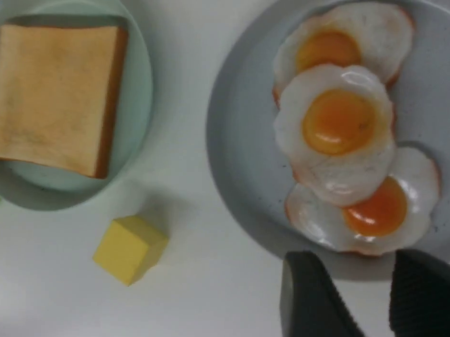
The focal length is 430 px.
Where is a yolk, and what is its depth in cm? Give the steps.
Pixel: (374, 218)
Endpoints: (354, 230), (404, 194)
Size in pixels = √((404 − 354)² + (230 − 194)²) = 62 px
Real size ≈ 3.6 cm
Distance from the camera = focal length × real size / size in pixels = 430 × 3.6 / 62 = 25.0 cm
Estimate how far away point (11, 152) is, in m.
0.360
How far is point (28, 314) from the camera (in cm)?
38.1
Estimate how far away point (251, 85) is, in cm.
29.8
